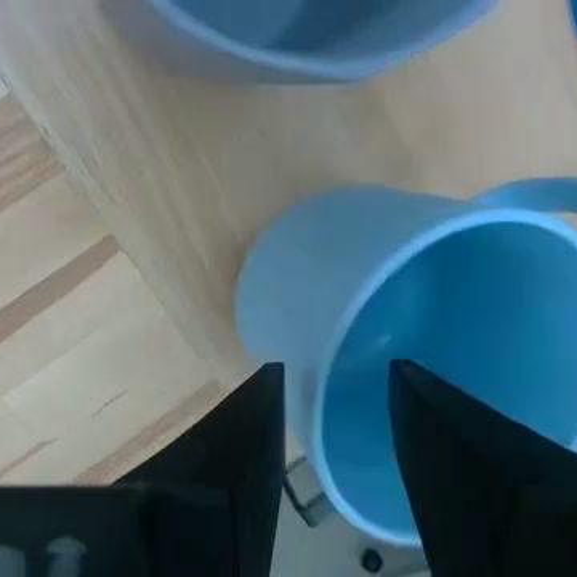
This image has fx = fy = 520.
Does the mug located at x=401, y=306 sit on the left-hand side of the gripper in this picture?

No.

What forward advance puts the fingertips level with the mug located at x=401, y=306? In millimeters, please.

The mug located at x=401, y=306: 82 mm.

